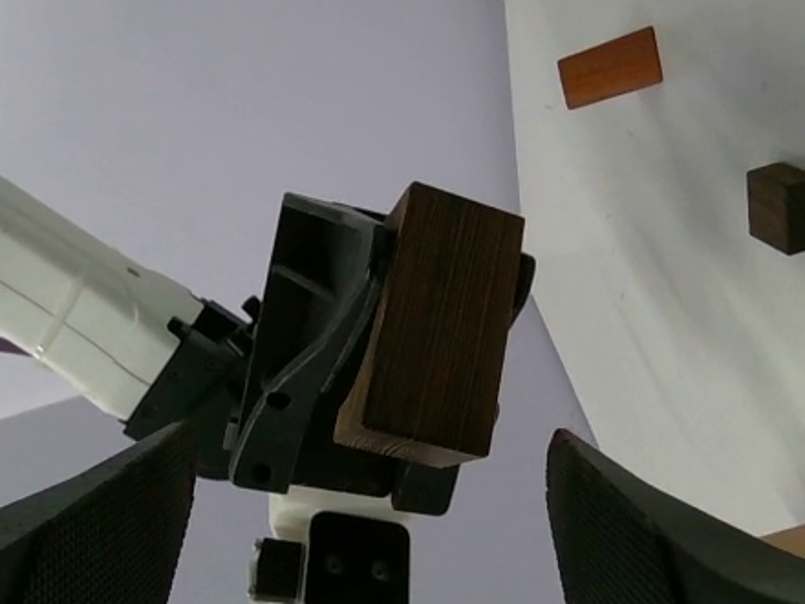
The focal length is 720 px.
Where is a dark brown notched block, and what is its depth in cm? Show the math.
Pixel: (421, 403)
Edges: (378, 313), (505, 345)
Size in pixels = sqrt((505 - 378)**2 + (345 - 313)**2) = 131 px
True size ~ 3.1 cm
Depth = focal length * true size / size in pixels = 720 * 3.1 / 131 = 17.0 cm
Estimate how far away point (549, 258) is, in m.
0.788
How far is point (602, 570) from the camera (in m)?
0.107
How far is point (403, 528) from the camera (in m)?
0.289
